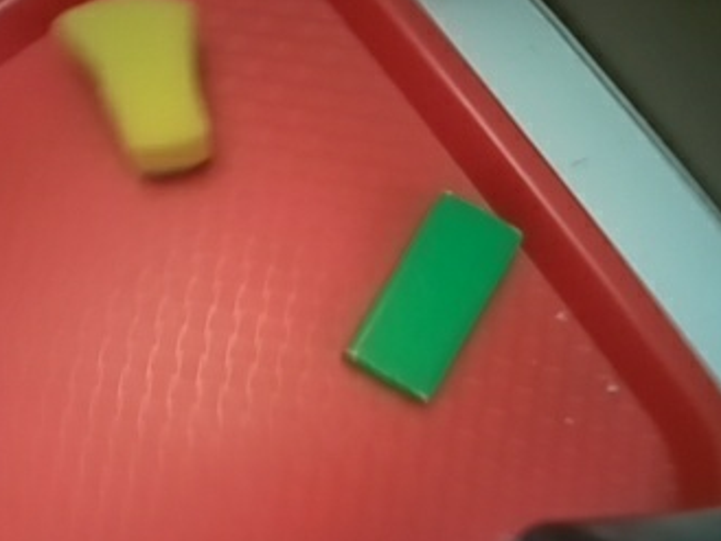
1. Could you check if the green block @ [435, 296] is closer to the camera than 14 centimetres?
nope
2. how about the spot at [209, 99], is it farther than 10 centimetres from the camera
yep
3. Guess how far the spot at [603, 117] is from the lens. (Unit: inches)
10.9 inches
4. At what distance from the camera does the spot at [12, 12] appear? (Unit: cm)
24.6 centimetres
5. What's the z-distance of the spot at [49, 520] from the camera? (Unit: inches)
8.4 inches
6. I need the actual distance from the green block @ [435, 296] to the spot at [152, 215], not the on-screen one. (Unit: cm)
9.8 centimetres
